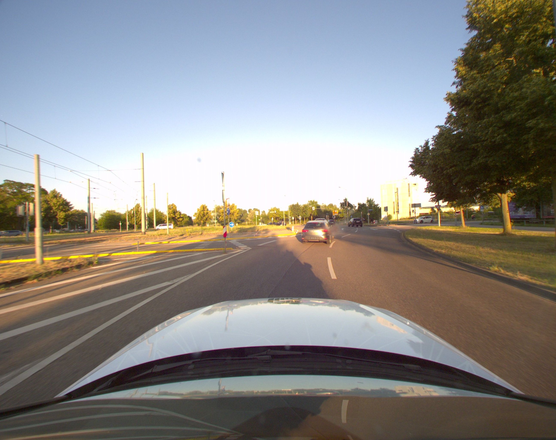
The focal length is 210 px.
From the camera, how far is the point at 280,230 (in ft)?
83.8

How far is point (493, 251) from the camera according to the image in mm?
8410

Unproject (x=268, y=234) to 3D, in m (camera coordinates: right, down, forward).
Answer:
(-1.36, 1.49, 20.64)

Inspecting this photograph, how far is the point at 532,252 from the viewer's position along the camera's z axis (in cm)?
805

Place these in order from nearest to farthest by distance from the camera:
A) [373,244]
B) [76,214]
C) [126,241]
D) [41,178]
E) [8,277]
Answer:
[8,277] < [41,178] < [373,244] < [126,241] < [76,214]

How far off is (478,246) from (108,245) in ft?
67.7

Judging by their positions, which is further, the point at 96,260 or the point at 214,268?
the point at 96,260

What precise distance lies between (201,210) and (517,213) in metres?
79.6

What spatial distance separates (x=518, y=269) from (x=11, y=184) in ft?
280

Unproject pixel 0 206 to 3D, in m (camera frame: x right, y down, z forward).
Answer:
(-68.18, -2.89, 50.50)

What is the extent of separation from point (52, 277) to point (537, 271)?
41.3ft

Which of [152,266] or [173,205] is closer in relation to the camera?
[152,266]

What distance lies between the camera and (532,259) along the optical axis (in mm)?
6767

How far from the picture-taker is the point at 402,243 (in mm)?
12380

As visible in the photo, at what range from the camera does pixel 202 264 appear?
708 centimetres

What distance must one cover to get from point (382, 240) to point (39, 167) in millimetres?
16386

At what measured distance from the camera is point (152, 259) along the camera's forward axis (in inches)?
321

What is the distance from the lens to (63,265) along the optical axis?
6.35 m

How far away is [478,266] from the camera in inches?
239

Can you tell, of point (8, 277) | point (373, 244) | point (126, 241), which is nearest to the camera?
point (8, 277)

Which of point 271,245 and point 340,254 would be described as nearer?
point 340,254

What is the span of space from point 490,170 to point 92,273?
15724 mm

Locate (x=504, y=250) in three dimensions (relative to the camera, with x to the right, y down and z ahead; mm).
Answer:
(9486, 1327, 8861)
